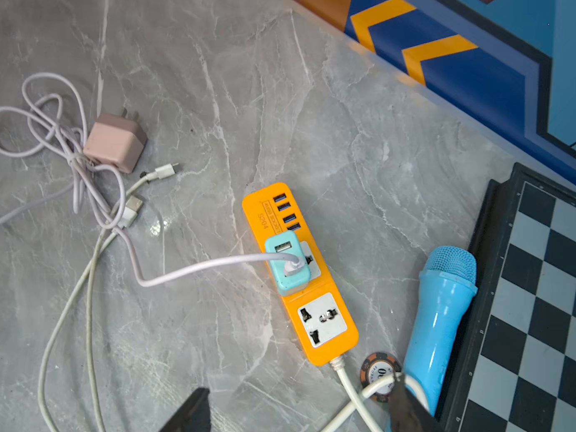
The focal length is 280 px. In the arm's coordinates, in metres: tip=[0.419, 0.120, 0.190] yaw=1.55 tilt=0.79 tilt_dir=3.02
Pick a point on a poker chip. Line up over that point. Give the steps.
Poker chip: pixel (375, 369)
Where the gripper would land: (284, 364)
Offset right in the image ≈ 0.086 m
Offset up in the image ≈ -0.003 m
Image right, in the arm's axes = (cos(yaw), sin(yaw)) = (cos(1.55), sin(1.55)) = (0.021, 1.000)
Image up, in the arm's axes = (-sin(yaw), cos(yaw)) = (-1.000, 0.021)
Move = offset right × image right + offset up × image up = 0.086 × (0.021, 1.000) + (-0.003) × (-1.000, 0.021) = (0.005, 0.086) m
New position = tip + move = (0.419, 0.120) + (0.005, 0.086) = (0.424, 0.206) m
Distance to move = √(0.005² + 0.086²) = 0.086 m
Lined up already (within 0.02 m)? 0.086 ≥ 0.02, so no
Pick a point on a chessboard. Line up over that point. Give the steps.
Chessboard: pixel (567, 310)
Where the gripper would land: (284, 364)
Offset right in the image ≈ 0.261 m
Offset up in the image ≈ 0.046 m
Image right, in the arm's axes = (cos(yaw), sin(yaw)) = (cos(1.55), sin(1.55)) = (0.021, 1.000)
Image up, in the arm's axes = (-sin(yaw), cos(yaw)) = (-1.000, 0.021)
Move = offset right × image right + offset up × image up = 0.261 × (0.021, 1.000) + 0.046 × (-1.000, 0.021) = (-0.041, 0.262) m
New position = tip + move = (0.419, 0.120) + (-0.041, 0.262) = (0.378, 0.382) m
Distance to move = √((-0.041)² + 0.262²) = 0.265 m
Lined up already (within 0.02 m)? 0.265 ≥ 0.02, so no
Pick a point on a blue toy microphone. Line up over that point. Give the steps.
Blue toy microphone: pixel (440, 319)
Where the gripper would land: (284, 364)
Offset right in the image ≈ 0.136 m
Offset up in the image ≈ 0.038 m
Image right, in the arm's axes = (cos(yaw), sin(yaw)) = (cos(1.55), sin(1.55)) = (0.021, 1.000)
Image up, in the arm's axes = (-sin(yaw), cos(yaw)) = (-1.000, 0.021)
Move = offset right × image right + offset up × image up = 0.136 × (0.021, 1.000) + 0.038 × (-1.000, 0.021) = (-0.035, 0.137) m
New position = tip + move = (0.419, 0.120) + (-0.035, 0.137) = (0.384, 0.257) m
Distance to move = √((-0.035)² + 0.137²) = 0.141 m
Lined up already (within 0.02 m)? 0.141 ≥ 0.02, so no
